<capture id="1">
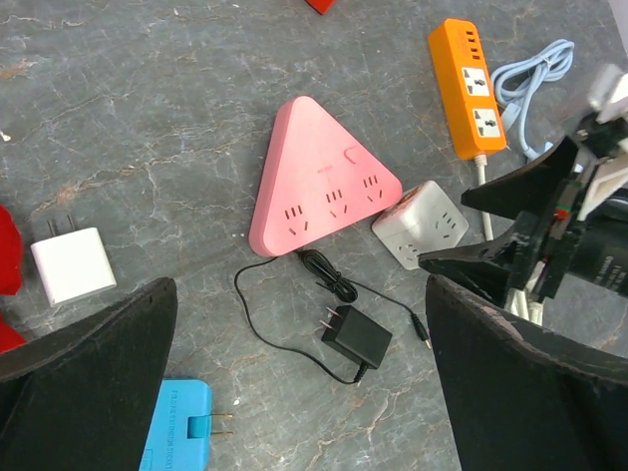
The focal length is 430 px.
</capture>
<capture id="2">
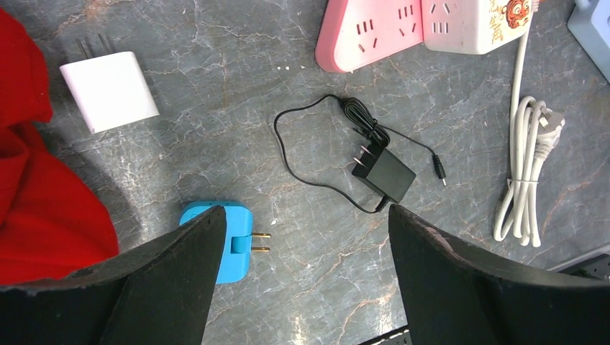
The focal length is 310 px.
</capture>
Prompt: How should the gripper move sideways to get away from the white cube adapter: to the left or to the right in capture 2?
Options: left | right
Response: right

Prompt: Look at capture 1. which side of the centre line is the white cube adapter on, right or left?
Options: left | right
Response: right

